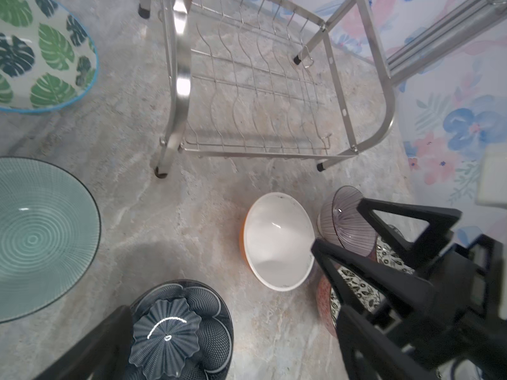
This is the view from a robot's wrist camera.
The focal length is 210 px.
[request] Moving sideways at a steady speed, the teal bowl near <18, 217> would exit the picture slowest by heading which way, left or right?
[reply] Right.
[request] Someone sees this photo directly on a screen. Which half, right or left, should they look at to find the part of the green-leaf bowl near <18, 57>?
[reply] Left.
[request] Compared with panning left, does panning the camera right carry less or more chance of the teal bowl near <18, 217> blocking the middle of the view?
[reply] Less.
